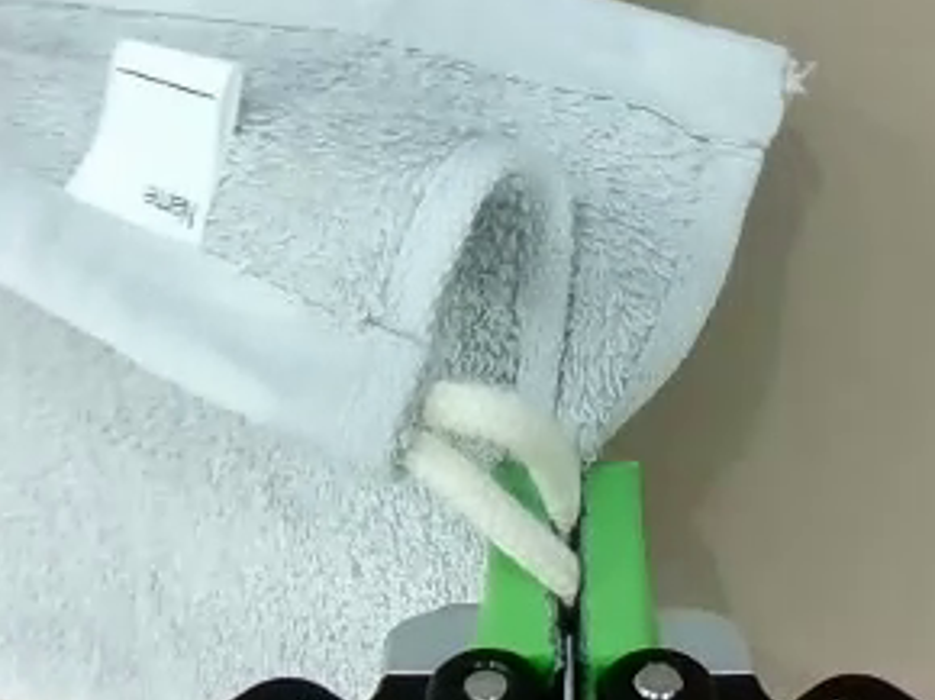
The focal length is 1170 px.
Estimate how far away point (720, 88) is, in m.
0.161
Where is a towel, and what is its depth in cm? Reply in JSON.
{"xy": [46, 446], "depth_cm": 21.1}
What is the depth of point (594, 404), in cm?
16.6
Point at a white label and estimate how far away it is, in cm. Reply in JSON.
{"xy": [153, 162], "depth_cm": 17.8}
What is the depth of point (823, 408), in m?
0.195
